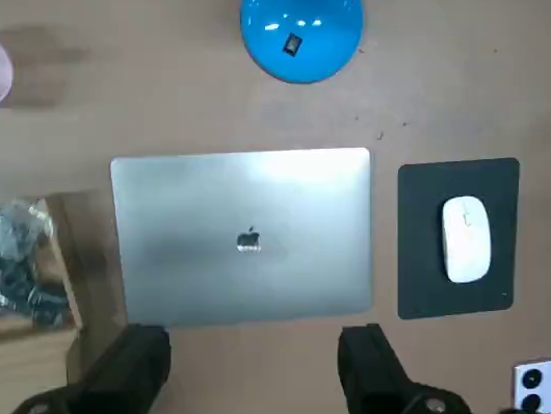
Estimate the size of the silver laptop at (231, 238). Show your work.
Physical size ~ 30.5 cm
Edges: (119, 243), (370, 232)
Size in pixels = sqrt((370 - 119)**2 + (243 - 232)**2) = 251 px
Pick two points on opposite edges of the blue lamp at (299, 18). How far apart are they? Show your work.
Physical size ~ 13.7 cm
Edges: (241, 18), (362, 18)
Size in pixels = 362 - 241 = 121 px
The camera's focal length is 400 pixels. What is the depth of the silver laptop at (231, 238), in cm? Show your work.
Distance from the camera = focal length * physical size / size in pixels = 400 * 30.5 / 251 = 48.6 cm
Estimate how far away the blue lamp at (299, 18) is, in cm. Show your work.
Distance from the camera = focal length * physical size / size in pixels = 400 * 13.7 / 121 = 45.3 cm
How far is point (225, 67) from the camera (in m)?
0.460
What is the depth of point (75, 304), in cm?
45.1
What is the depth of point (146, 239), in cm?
47.9
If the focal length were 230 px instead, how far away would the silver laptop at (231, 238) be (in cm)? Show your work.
Distance from the camera = focal length * physical size / size in pixels = 230 * 30.5 / 251 = 27.9 cm
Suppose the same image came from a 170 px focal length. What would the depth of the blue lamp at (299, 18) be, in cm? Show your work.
Distance from the camera = focal length * physical size / size in pixels = 170 * 13.7 / 121 = 19.2 cm
